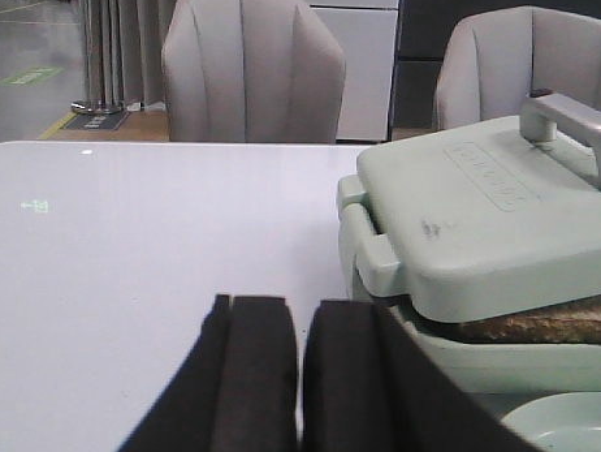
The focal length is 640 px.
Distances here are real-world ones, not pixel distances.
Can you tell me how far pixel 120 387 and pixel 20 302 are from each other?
0.464 feet

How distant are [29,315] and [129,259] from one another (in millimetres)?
106

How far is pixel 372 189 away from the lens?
0.490 meters

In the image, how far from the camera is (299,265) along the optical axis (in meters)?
0.572

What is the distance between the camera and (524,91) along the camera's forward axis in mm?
1392

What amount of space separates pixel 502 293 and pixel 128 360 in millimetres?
249

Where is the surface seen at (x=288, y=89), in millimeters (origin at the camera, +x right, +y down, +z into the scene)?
(-34, -377, 1744)

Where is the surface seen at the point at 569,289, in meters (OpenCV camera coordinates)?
(0.147, 0.035, 0.352)

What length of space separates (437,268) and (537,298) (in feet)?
0.185

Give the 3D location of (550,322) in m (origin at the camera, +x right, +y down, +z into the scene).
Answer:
(0.140, 0.053, 0.359)

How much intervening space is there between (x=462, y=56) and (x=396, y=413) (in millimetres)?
1347

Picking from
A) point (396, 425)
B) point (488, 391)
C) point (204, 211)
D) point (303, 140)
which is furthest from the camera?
point (303, 140)

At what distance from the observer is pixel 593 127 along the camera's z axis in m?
0.394

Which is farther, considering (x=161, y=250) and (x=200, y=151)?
(x=200, y=151)

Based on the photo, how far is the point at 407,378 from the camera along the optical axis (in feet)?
0.288

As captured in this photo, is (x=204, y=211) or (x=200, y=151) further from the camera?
(x=200, y=151)

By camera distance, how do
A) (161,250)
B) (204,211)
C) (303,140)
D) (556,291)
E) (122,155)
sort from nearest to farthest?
(556,291) → (161,250) → (204,211) → (122,155) → (303,140)

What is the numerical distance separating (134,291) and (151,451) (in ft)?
1.523

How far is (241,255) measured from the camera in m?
0.584

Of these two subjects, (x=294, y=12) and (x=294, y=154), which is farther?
(x=294, y=12)

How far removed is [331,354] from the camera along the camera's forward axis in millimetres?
100

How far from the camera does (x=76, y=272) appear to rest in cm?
54.6

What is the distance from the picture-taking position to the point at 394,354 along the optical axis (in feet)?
0.311
